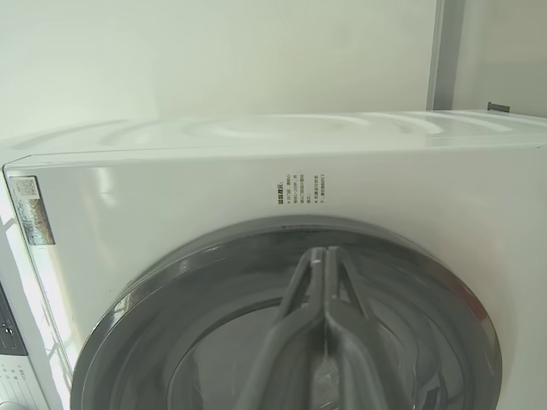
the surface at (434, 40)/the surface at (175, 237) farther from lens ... The surface at (434, 40)
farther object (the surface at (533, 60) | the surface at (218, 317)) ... The surface at (533, 60)
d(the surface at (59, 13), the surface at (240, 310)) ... 85.0 cm
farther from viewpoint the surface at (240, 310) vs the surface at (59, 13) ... The surface at (59, 13)
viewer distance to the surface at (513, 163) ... 38.7 cm
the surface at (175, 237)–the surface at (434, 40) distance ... 88.0 cm
